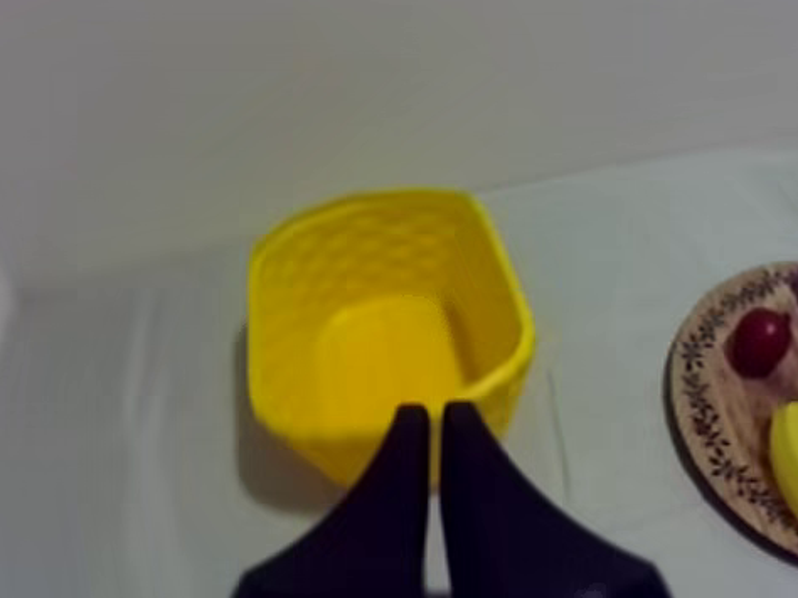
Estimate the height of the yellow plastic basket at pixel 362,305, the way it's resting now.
11.7 cm.
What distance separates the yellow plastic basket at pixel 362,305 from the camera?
60.6 cm.
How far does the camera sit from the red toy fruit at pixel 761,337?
47.7 cm.
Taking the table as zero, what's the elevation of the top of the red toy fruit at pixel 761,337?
5.1 cm.
